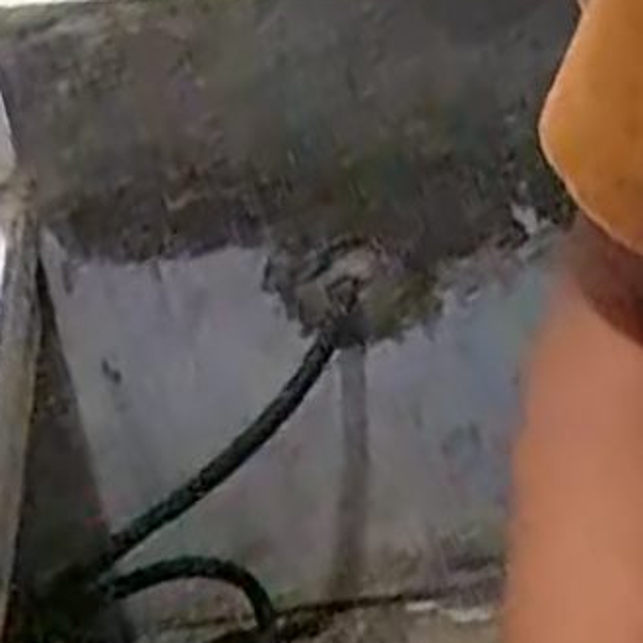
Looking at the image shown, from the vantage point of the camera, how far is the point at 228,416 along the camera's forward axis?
4.087ft

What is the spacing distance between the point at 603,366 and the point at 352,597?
120.6 cm

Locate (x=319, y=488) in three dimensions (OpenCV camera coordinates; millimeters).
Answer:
(-2, 157, 1358)

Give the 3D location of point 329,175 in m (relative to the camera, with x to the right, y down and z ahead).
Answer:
(0.006, -0.115, 1.118)

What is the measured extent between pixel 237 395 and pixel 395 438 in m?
0.180

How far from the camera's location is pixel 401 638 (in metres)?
1.562

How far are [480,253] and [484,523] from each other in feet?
1.467

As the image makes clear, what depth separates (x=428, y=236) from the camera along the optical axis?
117.7cm

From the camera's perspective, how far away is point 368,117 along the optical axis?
1089 millimetres

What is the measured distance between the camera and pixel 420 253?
1.185m

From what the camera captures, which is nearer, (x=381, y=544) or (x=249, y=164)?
(x=249, y=164)

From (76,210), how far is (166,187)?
0.229 feet

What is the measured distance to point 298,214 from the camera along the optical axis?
1.134 m

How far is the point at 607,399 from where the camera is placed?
0.413m

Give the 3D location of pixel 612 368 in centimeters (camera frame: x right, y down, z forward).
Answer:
(8.4, 1.3, 41.4)

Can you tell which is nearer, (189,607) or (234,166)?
(234,166)

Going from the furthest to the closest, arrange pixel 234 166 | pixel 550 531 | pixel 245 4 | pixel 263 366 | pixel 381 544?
pixel 381 544 → pixel 263 366 → pixel 234 166 → pixel 245 4 → pixel 550 531

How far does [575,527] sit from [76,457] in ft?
2.788

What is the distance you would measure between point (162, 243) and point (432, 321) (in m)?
0.265

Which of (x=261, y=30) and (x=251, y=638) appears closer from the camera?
(x=261, y=30)

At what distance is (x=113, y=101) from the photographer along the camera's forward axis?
1.020 m

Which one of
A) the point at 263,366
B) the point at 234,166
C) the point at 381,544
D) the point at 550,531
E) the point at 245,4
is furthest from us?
the point at 381,544

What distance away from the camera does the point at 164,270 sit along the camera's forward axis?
1.142 metres
